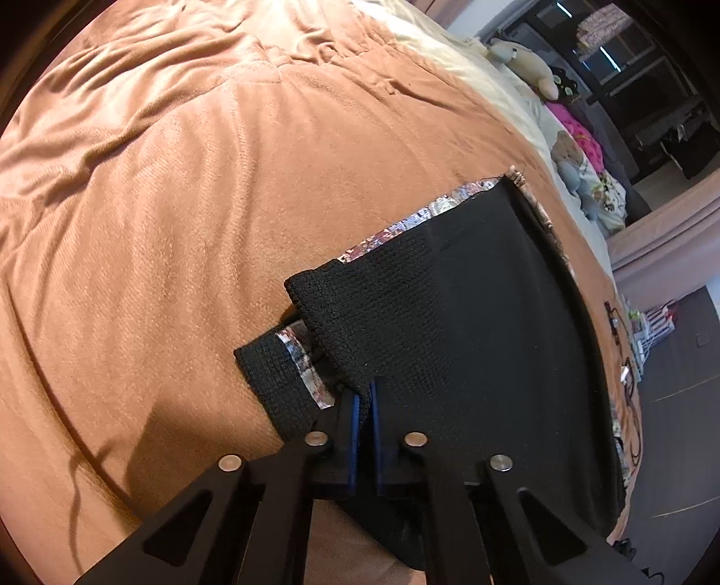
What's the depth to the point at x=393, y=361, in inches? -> 4.9
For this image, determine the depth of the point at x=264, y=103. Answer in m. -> 0.147
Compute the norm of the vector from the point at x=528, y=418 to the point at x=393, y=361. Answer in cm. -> 12.0
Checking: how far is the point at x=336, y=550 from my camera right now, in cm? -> 9.1
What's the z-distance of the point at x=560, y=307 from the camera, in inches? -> 8.9
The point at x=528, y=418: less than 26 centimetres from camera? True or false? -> True
